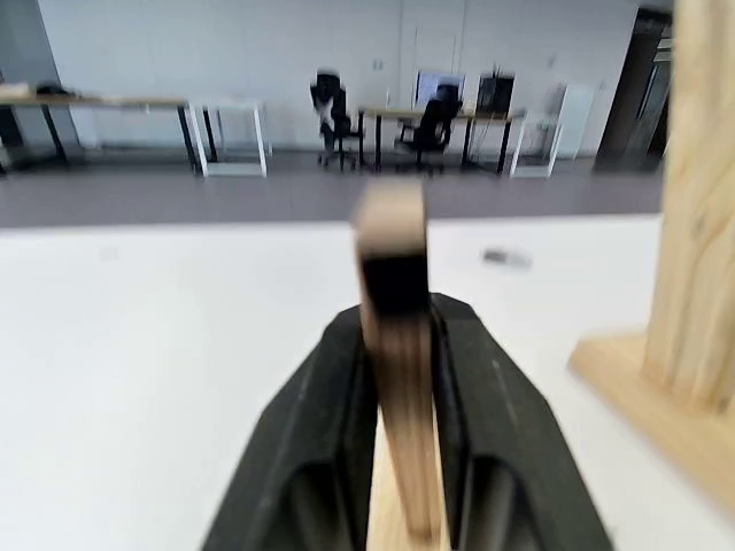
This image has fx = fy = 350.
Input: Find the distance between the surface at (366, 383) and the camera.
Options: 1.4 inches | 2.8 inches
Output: 2.8 inches
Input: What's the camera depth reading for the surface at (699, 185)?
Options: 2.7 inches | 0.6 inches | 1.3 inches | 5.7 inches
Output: 5.7 inches
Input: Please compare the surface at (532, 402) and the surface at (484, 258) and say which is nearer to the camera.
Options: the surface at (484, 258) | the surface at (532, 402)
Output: the surface at (532, 402)
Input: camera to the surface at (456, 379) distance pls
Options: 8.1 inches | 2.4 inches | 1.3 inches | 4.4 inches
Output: 2.4 inches
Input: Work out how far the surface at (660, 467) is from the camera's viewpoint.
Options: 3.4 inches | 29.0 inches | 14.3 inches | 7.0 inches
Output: 7.0 inches
